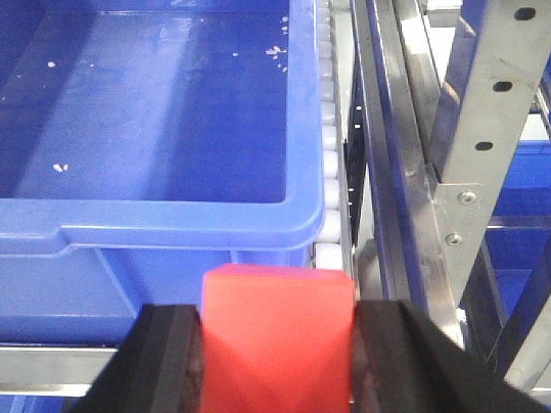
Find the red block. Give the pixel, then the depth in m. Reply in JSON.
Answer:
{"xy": [277, 347], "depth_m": 0.111}

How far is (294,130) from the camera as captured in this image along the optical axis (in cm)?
26.8

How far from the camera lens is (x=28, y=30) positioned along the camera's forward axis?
61.2cm

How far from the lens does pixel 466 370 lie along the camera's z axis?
0.085m

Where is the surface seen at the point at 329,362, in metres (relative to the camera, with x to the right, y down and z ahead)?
(0.012, 0.034, 0.112)

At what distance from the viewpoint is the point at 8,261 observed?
277 millimetres

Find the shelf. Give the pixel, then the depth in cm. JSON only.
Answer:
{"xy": [428, 190], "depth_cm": 42.3}

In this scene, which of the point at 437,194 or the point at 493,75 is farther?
the point at 437,194

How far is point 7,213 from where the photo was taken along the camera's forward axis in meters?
0.239

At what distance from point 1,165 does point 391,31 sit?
1.498 ft

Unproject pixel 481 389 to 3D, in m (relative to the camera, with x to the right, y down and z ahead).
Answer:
(0.032, 0.029, 0.080)

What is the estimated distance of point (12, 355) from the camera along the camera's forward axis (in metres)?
0.375

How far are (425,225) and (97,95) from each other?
1.236 ft

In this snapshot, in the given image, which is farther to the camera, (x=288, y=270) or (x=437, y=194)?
(x=437, y=194)

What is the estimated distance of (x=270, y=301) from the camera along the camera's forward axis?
0.110 m

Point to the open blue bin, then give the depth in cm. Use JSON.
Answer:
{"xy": [301, 190], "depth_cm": 24.2}

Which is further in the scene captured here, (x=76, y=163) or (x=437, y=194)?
(x=76, y=163)

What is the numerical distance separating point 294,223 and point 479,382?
153 mm

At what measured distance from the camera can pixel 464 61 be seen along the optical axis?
0.335m

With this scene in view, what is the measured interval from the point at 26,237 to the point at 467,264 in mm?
384
